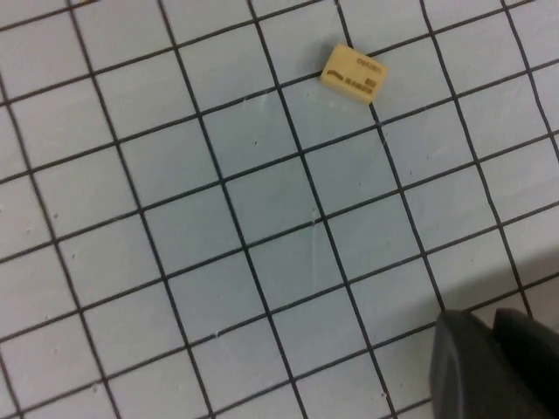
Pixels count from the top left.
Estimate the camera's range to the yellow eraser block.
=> I'd estimate 0.315 meters.
